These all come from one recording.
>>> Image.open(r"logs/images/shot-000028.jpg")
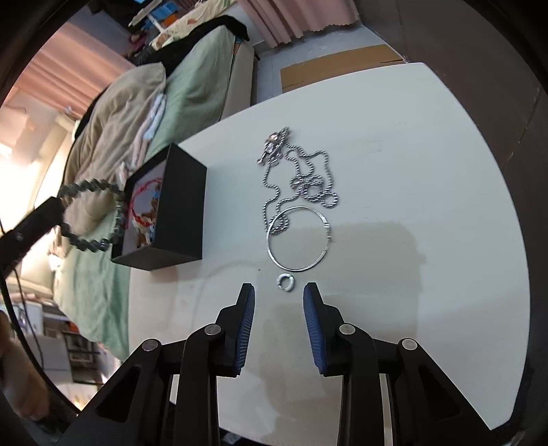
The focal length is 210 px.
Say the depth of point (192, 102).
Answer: ~46.0 centimeters
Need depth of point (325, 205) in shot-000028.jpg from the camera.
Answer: ~15.5 centimeters
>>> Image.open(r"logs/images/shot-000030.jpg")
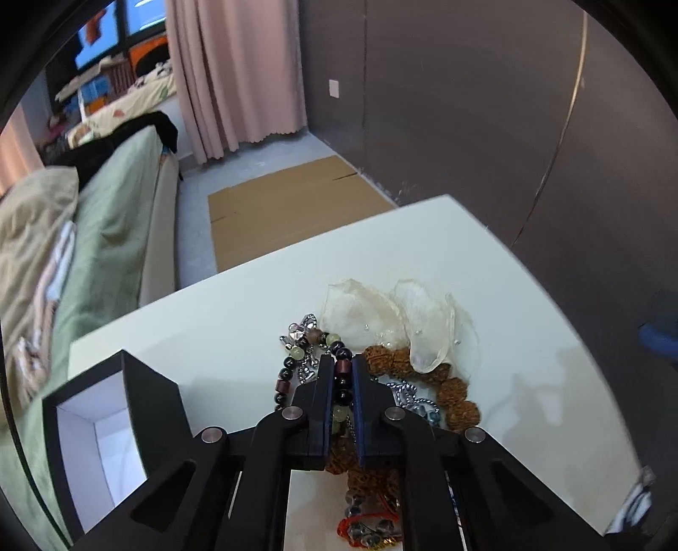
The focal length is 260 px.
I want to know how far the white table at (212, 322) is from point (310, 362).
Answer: ~8.2 centimeters
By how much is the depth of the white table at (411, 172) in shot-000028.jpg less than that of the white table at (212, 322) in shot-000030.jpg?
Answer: 4.7 centimeters
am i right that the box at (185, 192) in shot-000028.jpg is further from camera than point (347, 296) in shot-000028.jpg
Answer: yep
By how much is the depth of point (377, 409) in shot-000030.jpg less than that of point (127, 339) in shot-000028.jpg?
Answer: 15.5 centimeters
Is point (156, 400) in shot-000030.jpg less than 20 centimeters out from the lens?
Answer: yep
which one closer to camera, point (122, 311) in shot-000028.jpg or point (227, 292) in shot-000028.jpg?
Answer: point (227, 292) in shot-000028.jpg
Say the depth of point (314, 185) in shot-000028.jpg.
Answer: ~16.5 centimeters
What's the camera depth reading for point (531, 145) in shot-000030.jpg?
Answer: ~35.9 centimeters
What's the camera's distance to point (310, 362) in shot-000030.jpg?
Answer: ~15.5 centimeters
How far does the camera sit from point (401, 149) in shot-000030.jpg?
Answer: ~76.8 centimeters
